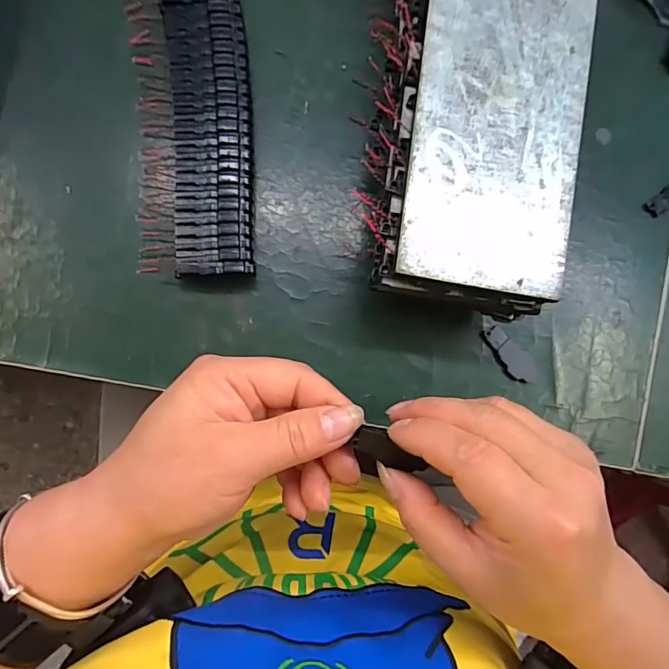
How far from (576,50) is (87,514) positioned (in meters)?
0.296

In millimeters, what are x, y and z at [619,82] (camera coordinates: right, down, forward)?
(173, -148, 305)

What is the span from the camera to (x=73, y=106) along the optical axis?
10.72 inches

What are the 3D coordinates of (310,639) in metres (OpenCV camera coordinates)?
(-0.011, 0.142, 0.204)

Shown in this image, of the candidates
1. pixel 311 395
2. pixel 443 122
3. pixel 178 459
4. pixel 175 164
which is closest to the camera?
pixel 178 459

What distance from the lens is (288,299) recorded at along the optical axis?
0.878 ft

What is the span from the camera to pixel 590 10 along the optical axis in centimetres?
24.1

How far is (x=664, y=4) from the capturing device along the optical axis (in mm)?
307

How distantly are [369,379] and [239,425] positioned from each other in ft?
0.323

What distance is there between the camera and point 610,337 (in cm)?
28.2

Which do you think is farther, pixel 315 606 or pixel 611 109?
pixel 611 109

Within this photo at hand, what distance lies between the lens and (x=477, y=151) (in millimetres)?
227

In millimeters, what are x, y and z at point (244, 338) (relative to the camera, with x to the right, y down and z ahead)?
(-47, 5, 263)

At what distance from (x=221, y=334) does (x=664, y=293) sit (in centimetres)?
26.9

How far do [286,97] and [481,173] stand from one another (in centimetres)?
12.1

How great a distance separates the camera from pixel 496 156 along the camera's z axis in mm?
228

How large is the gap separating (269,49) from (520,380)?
0.228 m

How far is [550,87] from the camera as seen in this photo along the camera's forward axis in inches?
9.25

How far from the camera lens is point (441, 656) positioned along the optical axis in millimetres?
205

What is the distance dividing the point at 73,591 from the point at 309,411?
12.3cm

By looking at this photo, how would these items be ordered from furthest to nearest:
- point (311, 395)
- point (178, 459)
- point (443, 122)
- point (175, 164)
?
point (175, 164), point (443, 122), point (311, 395), point (178, 459)

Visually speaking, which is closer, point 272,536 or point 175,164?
point 175,164
